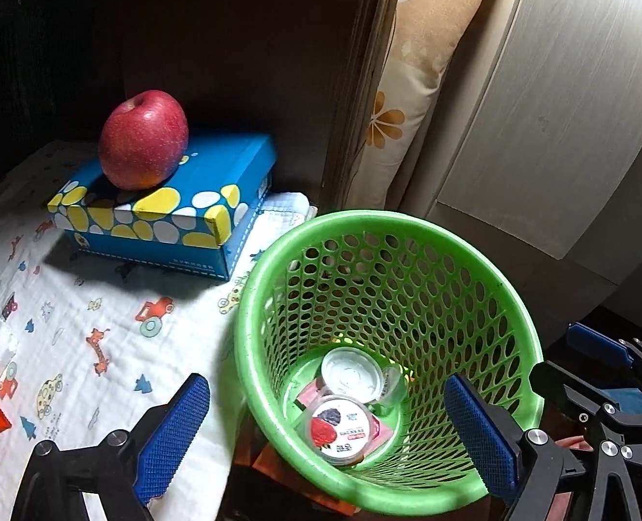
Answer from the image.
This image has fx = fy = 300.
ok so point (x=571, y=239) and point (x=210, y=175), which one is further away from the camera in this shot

point (x=571, y=239)

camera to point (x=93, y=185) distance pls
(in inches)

9.3 inches

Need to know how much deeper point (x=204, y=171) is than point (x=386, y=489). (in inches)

4.6 inches

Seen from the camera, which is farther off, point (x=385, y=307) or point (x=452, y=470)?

point (x=385, y=307)

